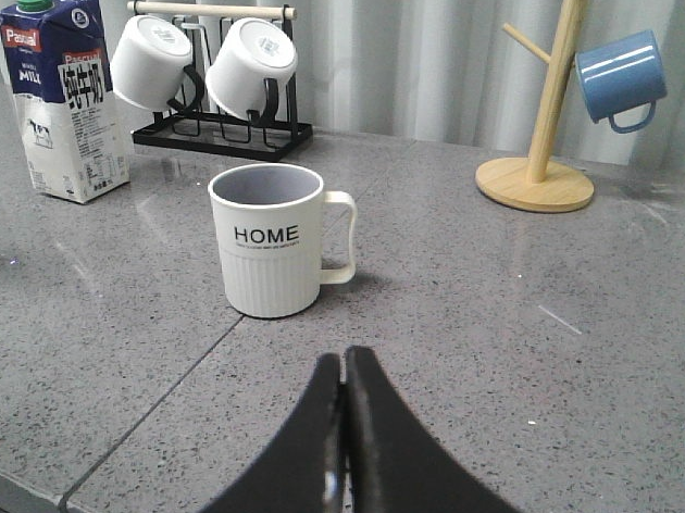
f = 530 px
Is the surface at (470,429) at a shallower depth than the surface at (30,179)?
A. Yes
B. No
A.
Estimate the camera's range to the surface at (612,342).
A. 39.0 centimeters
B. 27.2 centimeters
A.
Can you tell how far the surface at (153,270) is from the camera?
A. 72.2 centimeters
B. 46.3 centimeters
B.
